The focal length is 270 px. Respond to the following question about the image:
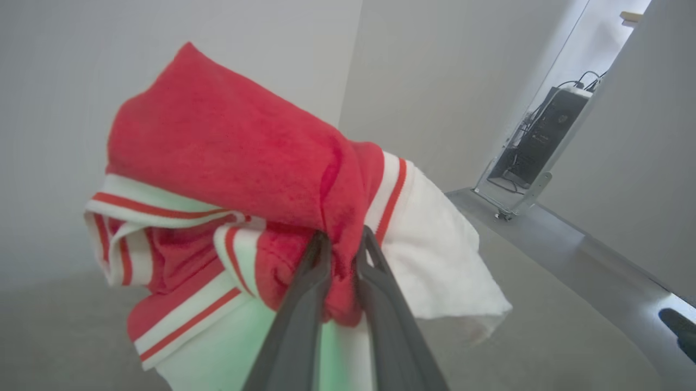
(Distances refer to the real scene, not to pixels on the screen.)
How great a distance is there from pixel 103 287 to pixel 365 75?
1.696ft

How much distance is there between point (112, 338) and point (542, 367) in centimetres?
46.1

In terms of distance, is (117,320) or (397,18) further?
(397,18)

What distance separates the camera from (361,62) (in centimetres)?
51.2

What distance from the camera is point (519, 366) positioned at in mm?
304

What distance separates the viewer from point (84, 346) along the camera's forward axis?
0.221m

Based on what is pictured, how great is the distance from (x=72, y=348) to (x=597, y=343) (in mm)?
625

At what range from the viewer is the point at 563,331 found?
37.0 cm

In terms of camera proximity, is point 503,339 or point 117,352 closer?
point 117,352

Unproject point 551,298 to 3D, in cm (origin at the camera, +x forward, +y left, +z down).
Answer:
(42.3, -33.1, 18.1)

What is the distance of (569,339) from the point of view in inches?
14.18

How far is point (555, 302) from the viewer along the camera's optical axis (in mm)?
418

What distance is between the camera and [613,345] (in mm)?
374

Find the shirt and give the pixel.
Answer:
[228,146]

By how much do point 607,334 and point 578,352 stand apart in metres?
0.102

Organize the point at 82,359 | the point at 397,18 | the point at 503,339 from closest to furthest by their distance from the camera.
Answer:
1. the point at 82,359
2. the point at 503,339
3. the point at 397,18

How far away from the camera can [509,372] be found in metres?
0.293

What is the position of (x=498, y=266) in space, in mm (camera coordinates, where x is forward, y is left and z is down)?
(454, -259, 137)
